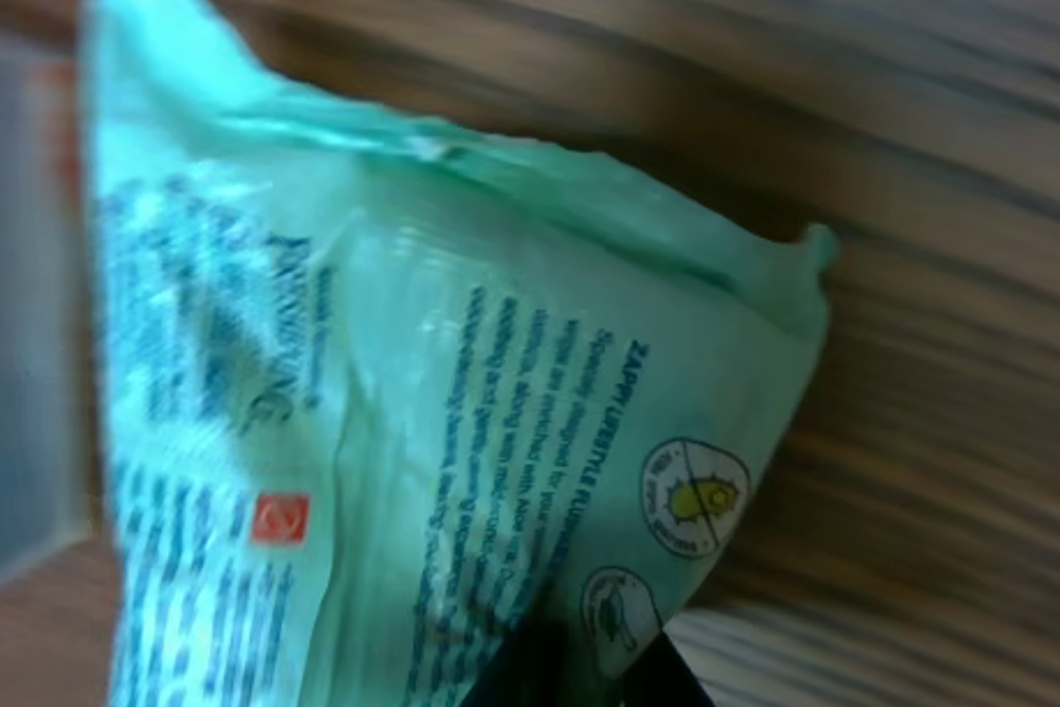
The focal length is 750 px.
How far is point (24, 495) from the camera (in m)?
0.107
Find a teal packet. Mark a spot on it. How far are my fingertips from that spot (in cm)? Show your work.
Where the fingertips would meet: pixel (596, 665), depth ≈ 9.5 cm
Teal packet: pixel (458, 350), depth ≈ 8.9 cm
Ahead = object depth − fingertip depth = 8.9 − 9.5 = -0.6 cm
Right of the fingertips ≈ -1.6 cm
Down from the fingertips ≈ -4.0 cm
Total distance = √(ahead² + right² + down²) = √((-0.6)² + (-1.6)² + (-4.0)²) = 4.3 cm
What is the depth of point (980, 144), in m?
0.083
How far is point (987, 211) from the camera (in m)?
0.085
